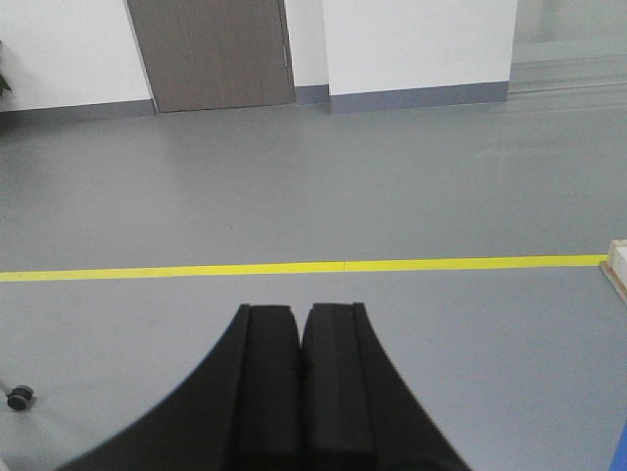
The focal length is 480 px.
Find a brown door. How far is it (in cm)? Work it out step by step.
Position in the image: (211, 51)
Edges: (142, 56), (289, 47)
Span in the image = √((289 - 142)² + (56 - 47)²) = 147 px
Actual span ≈ 90.7 cm
Distance = focal length × actual span / span in the image = 480 × 90.7 / 147 = 296.2 cm
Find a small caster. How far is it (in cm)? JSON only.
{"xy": [17, 397], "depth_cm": 120.4}
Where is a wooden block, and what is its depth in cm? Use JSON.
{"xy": [617, 266], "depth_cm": 135.1}
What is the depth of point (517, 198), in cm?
178.9
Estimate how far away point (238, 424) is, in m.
0.09
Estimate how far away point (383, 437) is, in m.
0.09
